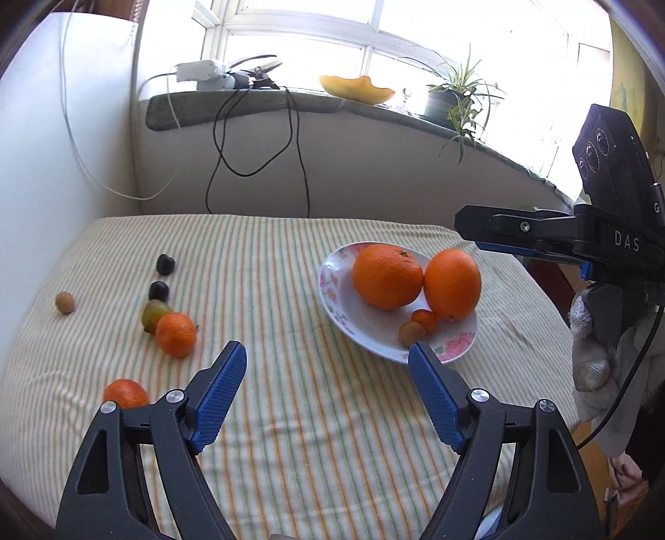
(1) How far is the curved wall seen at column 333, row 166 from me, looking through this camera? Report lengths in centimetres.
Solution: Roughly 53.5 centimeters.
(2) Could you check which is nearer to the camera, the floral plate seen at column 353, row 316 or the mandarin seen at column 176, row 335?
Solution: The mandarin.
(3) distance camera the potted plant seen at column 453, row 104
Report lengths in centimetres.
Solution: Roughly 43.7 centimeters.
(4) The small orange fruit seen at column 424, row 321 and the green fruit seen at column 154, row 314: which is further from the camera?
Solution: The small orange fruit.
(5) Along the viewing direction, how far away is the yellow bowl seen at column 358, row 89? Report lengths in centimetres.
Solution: Roughly 42.8 centimeters.
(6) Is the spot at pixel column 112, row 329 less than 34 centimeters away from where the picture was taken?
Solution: Yep.
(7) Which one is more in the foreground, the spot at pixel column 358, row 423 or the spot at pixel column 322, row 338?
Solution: The spot at pixel column 358, row 423.
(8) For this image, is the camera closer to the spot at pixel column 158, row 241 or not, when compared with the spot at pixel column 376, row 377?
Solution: Nope.
